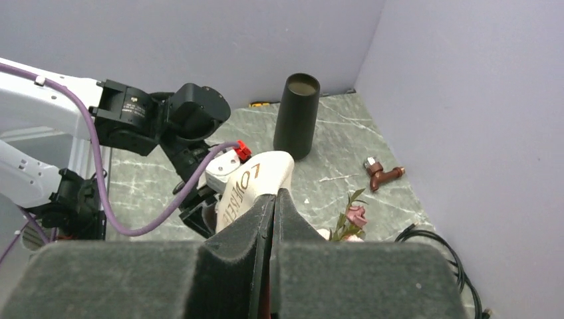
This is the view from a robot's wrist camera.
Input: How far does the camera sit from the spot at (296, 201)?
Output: 0.671 metres
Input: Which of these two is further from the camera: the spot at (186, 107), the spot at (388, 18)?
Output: the spot at (388, 18)
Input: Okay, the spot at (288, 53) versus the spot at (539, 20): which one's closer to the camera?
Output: the spot at (539, 20)
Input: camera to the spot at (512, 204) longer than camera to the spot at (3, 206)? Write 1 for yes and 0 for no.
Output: 0
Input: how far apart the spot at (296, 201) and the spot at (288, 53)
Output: 0.393 metres
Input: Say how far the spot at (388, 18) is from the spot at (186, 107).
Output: 0.584 metres
